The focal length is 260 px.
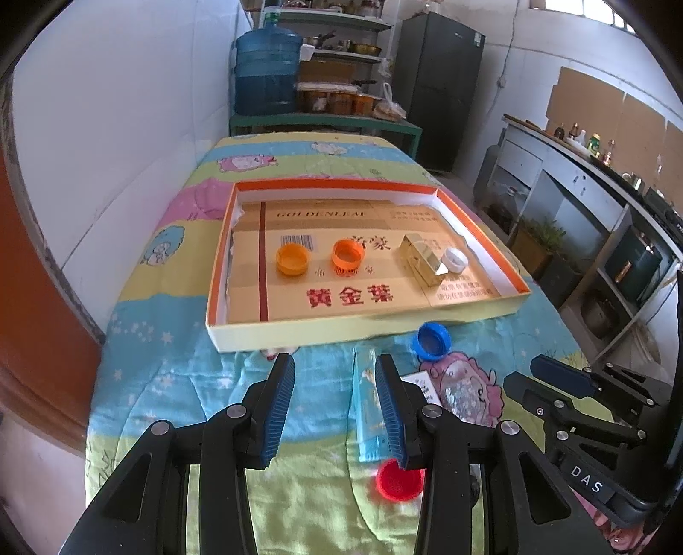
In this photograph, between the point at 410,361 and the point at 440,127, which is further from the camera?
the point at 440,127

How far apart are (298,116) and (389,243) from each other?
2.847 feet

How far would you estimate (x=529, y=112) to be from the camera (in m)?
1.214

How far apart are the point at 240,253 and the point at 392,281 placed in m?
0.148

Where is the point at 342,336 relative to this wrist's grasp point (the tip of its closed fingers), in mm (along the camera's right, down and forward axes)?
(5, -3, 61)

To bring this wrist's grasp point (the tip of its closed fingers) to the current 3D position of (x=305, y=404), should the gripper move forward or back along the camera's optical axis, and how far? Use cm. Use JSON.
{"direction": "forward", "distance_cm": 3.2}

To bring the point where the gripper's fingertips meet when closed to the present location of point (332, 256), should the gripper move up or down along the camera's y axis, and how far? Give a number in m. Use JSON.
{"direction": "up", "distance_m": 0.068}

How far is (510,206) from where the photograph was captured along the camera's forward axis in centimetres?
127.7

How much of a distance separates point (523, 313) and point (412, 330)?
0.517 ft

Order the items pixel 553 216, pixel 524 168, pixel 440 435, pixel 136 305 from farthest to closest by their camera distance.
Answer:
pixel 553 216 → pixel 524 168 → pixel 136 305 → pixel 440 435

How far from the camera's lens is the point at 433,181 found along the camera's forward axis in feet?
1.599

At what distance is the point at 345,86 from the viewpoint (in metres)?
0.855

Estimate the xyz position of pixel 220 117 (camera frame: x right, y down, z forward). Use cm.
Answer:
(-35.8, -53.8, 62.2)

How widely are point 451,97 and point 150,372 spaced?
2410 millimetres

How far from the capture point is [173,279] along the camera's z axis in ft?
0.713

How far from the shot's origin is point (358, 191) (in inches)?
13.79

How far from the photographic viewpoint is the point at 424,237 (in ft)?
1.005

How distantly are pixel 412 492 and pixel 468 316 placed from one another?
0.155 m

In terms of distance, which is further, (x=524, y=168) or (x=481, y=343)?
(x=524, y=168)

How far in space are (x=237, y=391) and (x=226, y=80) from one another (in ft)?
3.235

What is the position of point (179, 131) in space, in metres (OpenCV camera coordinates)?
(-0.268, -0.274, 0.328)

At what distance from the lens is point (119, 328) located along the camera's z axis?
0.560ft

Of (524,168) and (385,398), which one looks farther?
(524,168)

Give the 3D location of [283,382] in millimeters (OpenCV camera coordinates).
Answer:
(-21, 35, 97)

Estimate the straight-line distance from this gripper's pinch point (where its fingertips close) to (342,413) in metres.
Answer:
0.054

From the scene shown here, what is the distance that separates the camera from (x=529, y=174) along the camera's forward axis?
3.303ft

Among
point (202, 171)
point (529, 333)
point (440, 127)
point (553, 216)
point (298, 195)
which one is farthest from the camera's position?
point (440, 127)
